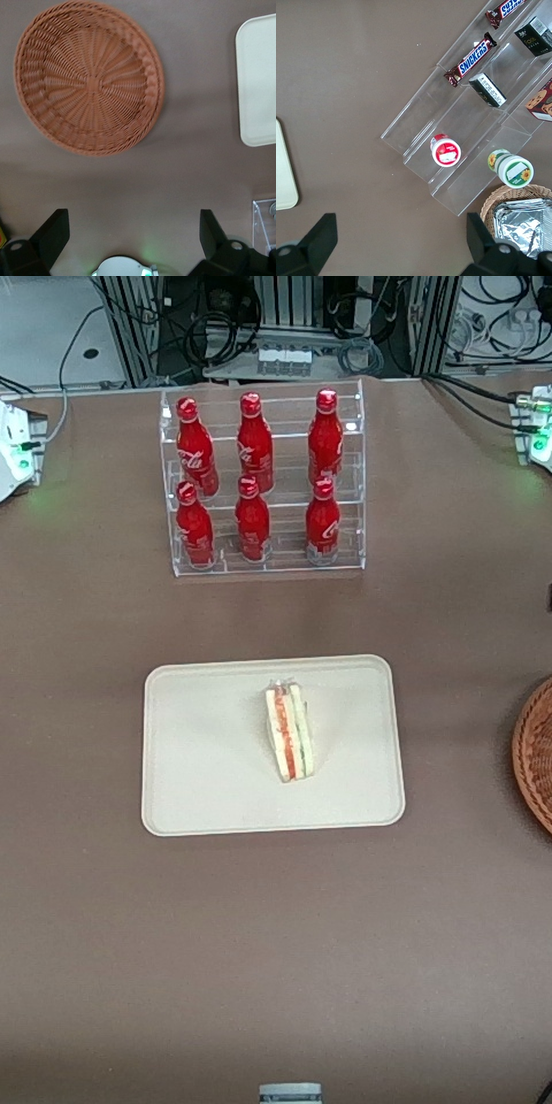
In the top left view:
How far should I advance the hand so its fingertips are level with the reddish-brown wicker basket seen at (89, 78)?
0.328 m
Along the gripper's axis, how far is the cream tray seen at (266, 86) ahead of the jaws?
0.327 m
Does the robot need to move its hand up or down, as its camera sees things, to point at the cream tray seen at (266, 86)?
Up
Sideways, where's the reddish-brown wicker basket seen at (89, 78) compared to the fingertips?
Left: 0.118 m
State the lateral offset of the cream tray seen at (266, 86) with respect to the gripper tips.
Right: 0.254 m
